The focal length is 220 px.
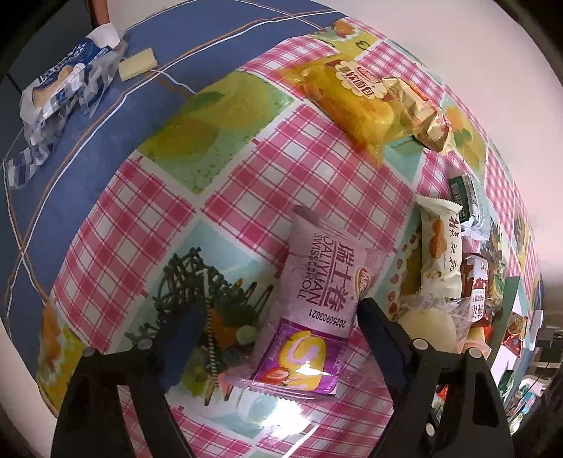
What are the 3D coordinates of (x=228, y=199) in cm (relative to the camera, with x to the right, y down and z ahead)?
(-3.2, -2.6, 12.9)

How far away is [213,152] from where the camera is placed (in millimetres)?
131

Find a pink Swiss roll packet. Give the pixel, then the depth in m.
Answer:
(317, 282), 0.100 m

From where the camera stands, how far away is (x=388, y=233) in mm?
150

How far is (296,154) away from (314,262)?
0.270ft

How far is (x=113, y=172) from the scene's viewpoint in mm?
115

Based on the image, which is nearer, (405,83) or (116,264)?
(116,264)

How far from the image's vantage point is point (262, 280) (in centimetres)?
12.7

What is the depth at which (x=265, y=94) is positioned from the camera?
0.480 feet

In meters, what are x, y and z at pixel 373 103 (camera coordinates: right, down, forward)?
(0.063, -0.094, 0.115)

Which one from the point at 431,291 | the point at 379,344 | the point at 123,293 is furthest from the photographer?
the point at 431,291

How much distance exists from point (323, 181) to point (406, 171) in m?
0.089

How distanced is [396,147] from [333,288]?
15.2 cm

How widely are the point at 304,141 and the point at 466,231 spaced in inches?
7.08

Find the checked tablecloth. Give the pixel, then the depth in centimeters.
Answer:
(246, 169), 13.4 centimeters

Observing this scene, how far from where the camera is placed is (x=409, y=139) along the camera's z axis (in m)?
0.174

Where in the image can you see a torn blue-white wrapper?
[60, 88]

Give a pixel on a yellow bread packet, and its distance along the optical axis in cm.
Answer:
(352, 95), 11.6 cm

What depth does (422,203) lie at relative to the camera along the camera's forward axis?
148 mm

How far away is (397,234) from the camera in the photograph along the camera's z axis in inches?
5.97

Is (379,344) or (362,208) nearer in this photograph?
(379,344)
